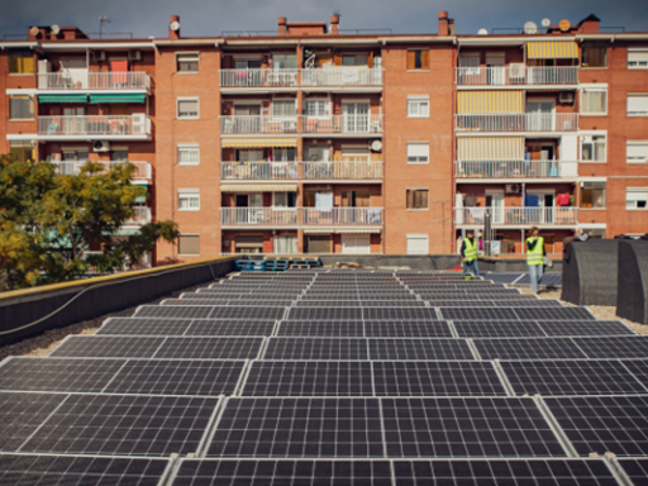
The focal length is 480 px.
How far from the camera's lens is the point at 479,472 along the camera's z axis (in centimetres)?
356

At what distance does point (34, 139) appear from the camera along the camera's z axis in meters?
33.3

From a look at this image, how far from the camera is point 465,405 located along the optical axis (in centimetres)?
469

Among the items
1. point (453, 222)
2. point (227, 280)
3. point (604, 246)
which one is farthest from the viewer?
point (453, 222)

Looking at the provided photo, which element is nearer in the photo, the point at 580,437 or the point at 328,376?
the point at 580,437

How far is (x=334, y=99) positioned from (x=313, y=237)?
9.65 metres

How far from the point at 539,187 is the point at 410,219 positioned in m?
9.39

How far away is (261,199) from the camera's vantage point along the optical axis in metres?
33.9

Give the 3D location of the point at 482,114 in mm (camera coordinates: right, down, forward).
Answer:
(10621, -8570, 31576)

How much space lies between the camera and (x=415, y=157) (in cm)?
3194

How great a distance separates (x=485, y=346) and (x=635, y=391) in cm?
228

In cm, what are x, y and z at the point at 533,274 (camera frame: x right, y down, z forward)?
(664, 98, 1493)

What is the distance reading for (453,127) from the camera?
3167cm

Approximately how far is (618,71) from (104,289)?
34.0 meters

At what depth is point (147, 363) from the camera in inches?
256

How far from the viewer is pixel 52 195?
1944 centimetres

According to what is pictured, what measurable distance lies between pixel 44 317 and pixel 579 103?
33.3m

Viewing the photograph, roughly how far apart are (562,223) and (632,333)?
2541 centimetres

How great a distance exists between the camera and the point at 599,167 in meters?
31.3

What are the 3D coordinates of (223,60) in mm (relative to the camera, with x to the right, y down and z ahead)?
(-7025, -12834, 33810)

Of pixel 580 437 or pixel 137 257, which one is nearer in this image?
pixel 580 437

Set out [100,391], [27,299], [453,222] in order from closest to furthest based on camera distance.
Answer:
[100,391]
[27,299]
[453,222]

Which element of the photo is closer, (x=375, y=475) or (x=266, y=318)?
(x=375, y=475)
